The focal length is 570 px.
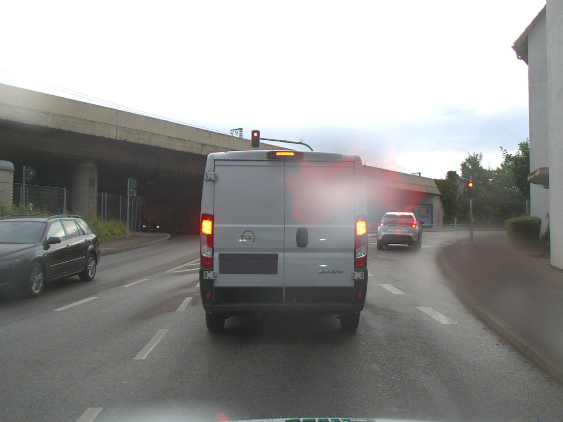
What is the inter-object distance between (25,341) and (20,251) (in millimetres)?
4276

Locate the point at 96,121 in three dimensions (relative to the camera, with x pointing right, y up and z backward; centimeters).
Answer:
(-1094, 503, -3391)

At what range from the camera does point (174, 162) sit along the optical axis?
41.9m

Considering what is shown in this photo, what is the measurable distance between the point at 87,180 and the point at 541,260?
2963cm

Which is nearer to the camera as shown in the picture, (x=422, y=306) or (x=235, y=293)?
(x=235, y=293)

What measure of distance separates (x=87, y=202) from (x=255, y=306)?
33.2 meters

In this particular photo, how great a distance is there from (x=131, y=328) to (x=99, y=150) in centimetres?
3134

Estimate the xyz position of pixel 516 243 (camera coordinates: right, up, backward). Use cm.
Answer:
(902, -118, -2150)

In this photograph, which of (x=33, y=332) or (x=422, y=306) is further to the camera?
(x=422, y=306)

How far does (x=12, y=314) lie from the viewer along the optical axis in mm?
8805

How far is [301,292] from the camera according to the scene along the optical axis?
6.72 meters

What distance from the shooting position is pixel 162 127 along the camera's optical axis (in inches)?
1487

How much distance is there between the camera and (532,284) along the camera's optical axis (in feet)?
36.0

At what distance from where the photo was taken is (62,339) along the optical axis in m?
7.03

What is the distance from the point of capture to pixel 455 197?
242ft

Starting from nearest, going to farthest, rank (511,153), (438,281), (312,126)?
(438,281), (511,153), (312,126)

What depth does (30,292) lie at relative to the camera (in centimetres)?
1103

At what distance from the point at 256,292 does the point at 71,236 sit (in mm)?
8332

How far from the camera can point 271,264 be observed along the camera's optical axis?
6.72m

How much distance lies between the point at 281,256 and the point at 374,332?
141 centimetres

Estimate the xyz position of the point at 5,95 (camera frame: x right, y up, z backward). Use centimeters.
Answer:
(-1426, 568, -2986)

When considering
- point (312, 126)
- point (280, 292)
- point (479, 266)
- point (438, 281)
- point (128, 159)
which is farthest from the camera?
point (128, 159)
